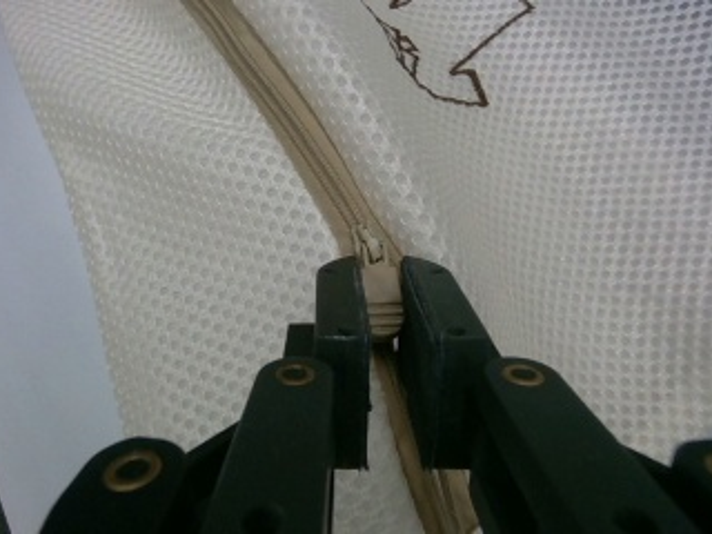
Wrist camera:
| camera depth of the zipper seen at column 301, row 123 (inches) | 4.2 |
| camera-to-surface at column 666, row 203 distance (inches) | 6.0 |
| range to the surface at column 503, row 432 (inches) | 2.4 |
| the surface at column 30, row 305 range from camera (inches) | 6.3 |
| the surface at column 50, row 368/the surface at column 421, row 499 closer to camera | surface at column 421, row 499 |
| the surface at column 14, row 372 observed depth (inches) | 6.0 |
